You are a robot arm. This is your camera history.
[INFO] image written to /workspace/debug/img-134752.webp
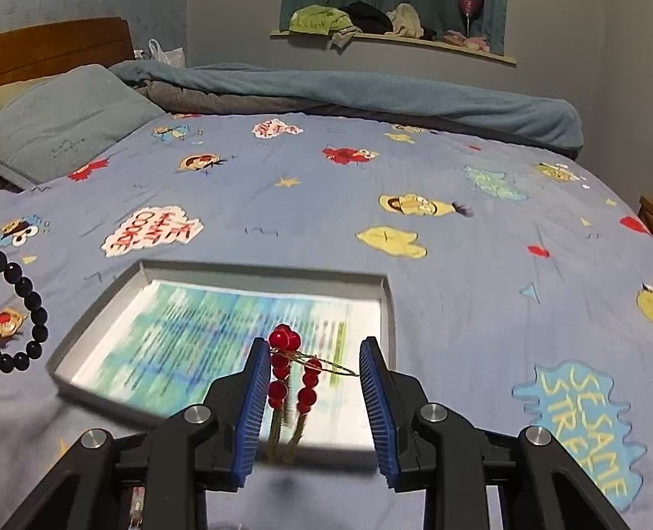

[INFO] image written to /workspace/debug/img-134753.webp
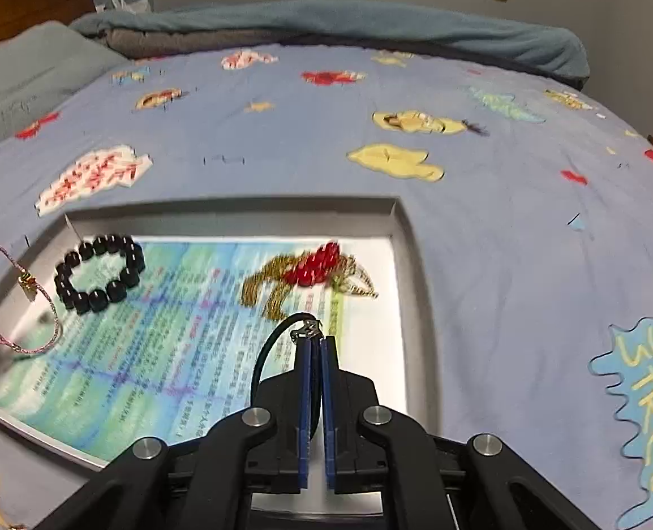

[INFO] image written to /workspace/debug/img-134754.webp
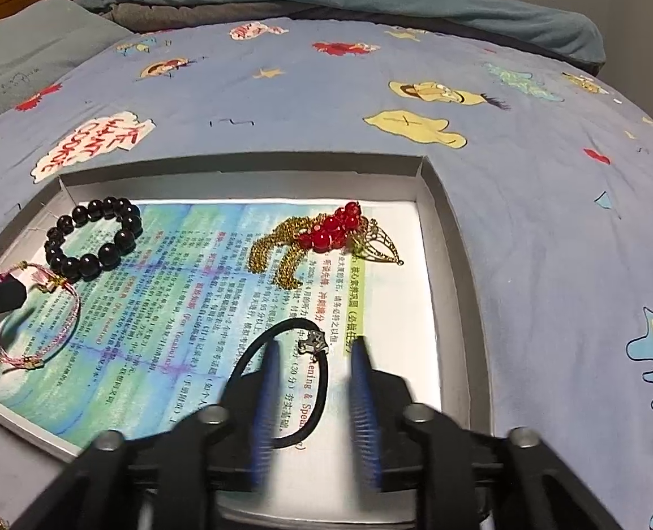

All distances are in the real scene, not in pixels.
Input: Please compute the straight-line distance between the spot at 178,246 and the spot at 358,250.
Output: 0.11 m
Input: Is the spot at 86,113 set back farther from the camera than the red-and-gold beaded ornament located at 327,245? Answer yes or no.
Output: yes
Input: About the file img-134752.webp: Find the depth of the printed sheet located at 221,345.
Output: 0.32 m
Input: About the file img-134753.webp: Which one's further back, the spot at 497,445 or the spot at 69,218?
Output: the spot at 69,218
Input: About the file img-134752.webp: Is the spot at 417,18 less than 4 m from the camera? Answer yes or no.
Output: yes
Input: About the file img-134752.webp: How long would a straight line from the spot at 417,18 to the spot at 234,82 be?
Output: 1.67 m
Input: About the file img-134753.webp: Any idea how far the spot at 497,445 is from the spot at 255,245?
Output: 0.21 m
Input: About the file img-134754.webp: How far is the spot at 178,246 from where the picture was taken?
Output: 0.20 m
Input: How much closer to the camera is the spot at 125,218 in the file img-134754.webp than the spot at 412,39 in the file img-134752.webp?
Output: 1.66 m
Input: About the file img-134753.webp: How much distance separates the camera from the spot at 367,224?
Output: 0.24 m
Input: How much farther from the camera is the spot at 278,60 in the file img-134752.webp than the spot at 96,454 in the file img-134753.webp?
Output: 1.93 m
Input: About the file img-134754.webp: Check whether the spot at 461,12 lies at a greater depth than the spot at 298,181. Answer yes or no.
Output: yes
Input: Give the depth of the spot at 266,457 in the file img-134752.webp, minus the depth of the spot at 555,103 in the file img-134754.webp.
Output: -0.20 m
